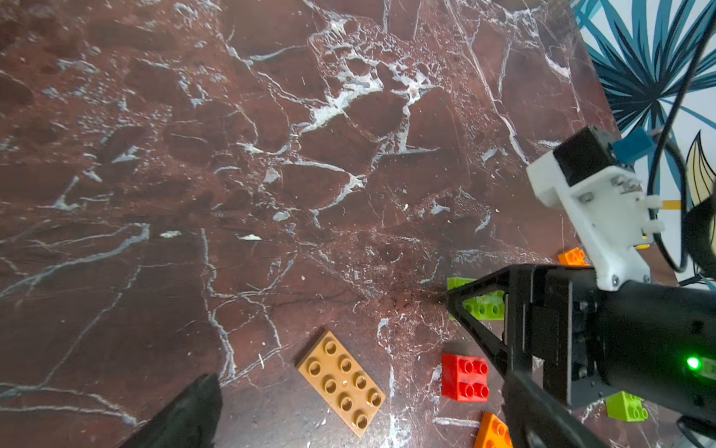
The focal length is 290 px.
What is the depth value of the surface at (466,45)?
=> 38.9 centimeters
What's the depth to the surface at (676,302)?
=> 14.0 centimeters
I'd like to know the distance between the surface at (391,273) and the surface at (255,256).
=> 11.4 centimeters
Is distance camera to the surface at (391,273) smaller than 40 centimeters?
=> yes
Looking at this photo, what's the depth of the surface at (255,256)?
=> 21.3 centimeters
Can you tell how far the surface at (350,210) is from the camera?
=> 25.5 centimeters
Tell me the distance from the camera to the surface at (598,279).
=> 16.5 centimeters
